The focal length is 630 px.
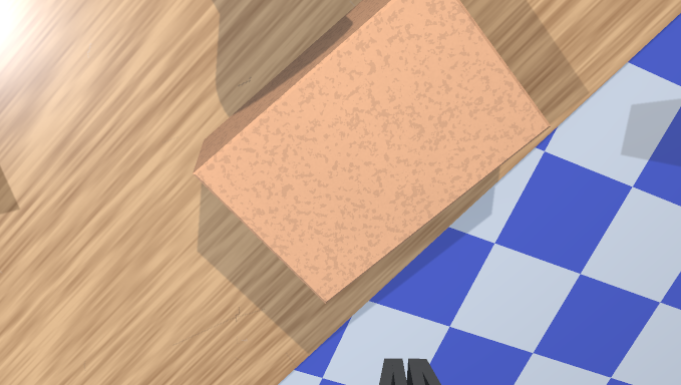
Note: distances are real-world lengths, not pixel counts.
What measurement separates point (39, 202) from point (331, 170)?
0.312 feet

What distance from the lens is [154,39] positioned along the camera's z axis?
0.590 feet

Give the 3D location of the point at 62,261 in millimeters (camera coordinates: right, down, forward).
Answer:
(-89, 22, 201)

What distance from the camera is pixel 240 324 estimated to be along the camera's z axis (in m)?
0.216

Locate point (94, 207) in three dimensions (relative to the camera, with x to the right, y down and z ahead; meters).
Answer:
(-0.076, 0.004, 0.196)

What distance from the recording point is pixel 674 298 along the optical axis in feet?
0.769

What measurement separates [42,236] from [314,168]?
0.095 m

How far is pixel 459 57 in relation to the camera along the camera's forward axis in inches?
6.21

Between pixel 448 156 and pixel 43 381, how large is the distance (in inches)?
6.24

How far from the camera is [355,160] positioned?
0.165 m

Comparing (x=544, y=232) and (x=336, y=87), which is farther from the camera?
(x=544, y=232)

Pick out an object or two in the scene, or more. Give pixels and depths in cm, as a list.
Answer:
- box (370,131): 16.2 cm

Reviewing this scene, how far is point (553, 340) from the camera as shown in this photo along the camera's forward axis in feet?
0.773

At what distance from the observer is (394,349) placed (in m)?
0.230

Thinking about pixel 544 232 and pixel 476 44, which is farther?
pixel 544 232

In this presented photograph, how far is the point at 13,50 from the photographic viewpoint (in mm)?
177

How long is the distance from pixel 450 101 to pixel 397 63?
17 millimetres
